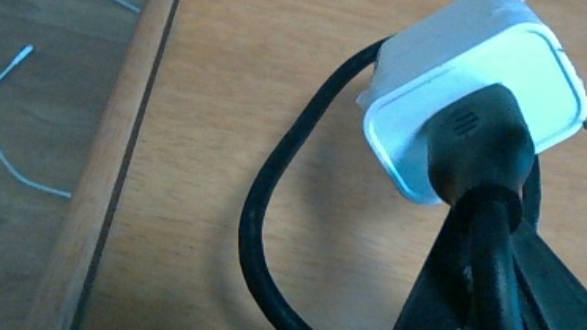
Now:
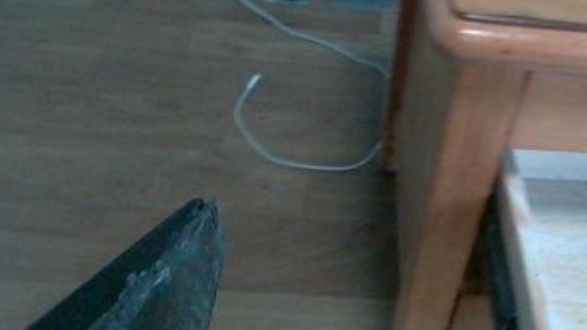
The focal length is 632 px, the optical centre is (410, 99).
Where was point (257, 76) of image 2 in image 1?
[32, 47]
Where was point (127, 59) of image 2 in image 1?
out of view
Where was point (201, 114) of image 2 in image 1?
out of view
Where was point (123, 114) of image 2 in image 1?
out of view
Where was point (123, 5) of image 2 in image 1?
out of view
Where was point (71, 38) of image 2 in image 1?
out of view
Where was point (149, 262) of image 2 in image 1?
on the gripper
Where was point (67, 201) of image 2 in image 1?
out of view
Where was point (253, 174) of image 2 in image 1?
out of view
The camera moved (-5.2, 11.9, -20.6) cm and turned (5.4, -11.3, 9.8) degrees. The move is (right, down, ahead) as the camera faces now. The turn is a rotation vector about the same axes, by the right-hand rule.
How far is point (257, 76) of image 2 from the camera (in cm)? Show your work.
Same point in image 1: (32, 47)
Lens distortion: small
With the camera's turn undone = (32, 47) rotated by (-5.4, 11.3, -9.8) degrees = (186, 158)
Parallax in y = 158 - 76 = 82 px
Pixels from centre = 158 - 99 = 59 px
Depth = (focal length * move down - pixels from centre * move ahead) / parallax = (632 * 11.9 - 59 * (-20.6)) / 82 = (7520.8 - (-1215.4)) / 82 = 8736.2 / 82 = 106.5 cm
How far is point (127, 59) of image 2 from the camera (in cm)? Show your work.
Same point in image 1: out of view, so can't triangulate
Depth: about 106.2 cm
